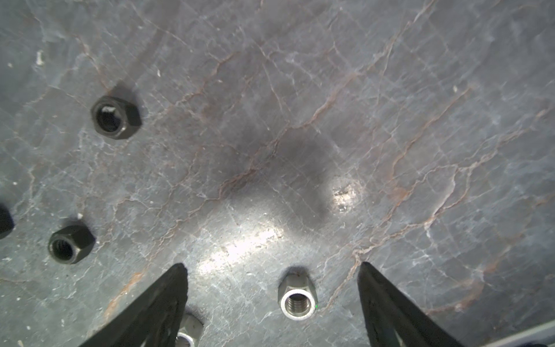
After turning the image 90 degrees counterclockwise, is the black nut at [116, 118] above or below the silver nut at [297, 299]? below
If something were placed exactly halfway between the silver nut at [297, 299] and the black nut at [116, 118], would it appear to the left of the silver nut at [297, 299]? yes
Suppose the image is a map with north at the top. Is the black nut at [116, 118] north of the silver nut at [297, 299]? yes
